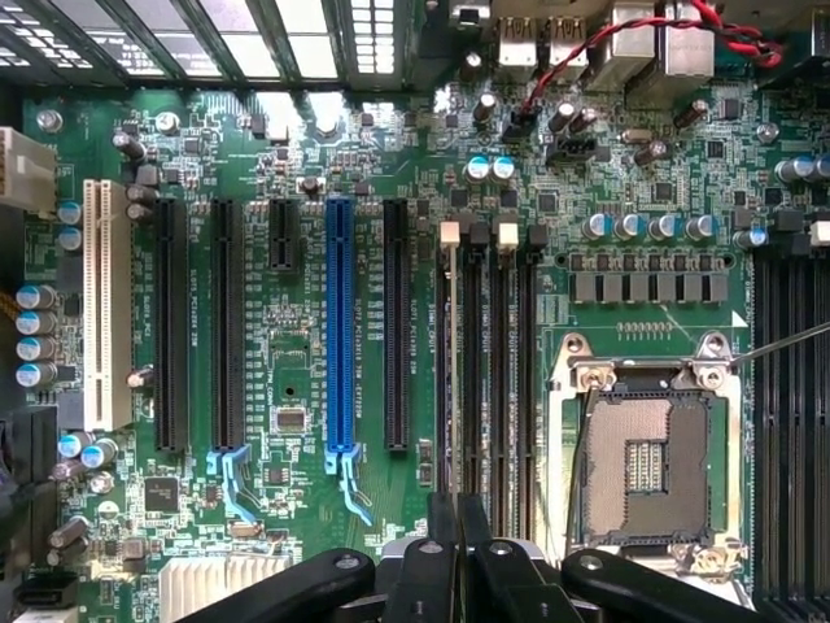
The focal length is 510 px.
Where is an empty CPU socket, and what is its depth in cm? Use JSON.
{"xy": [645, 469], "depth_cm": 19.5}
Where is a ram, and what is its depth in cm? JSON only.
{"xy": [450, 377], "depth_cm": 19.0}
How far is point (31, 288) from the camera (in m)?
0.177
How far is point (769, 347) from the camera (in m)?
0.175
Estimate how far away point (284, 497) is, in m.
0.190
